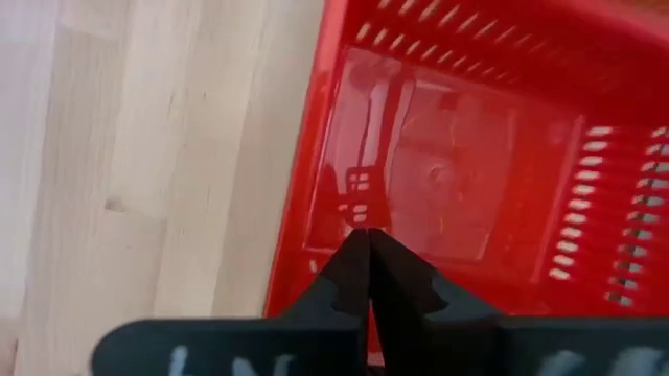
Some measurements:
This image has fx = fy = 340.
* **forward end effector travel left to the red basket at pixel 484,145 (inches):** 7
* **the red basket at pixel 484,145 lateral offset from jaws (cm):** right: 12
